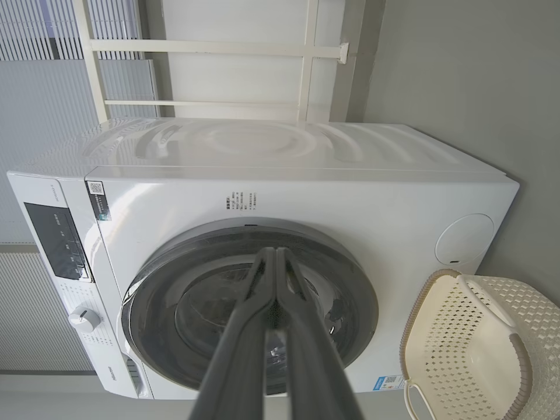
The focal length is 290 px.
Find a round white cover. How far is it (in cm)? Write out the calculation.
Pixel: (464, 239)
Opposite edges: (439, 261), (491, 220)
Apparent span = √((491 - 439)² + (261 - 220)²) = 66 px
Real span ≈ 9.9 cm
Distance = focal length × real span / apparent span = 290 × 9.9 / 66 = 43.5 cm
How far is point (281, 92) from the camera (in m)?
0.934
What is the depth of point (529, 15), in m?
0.402
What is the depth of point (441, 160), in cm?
46.5
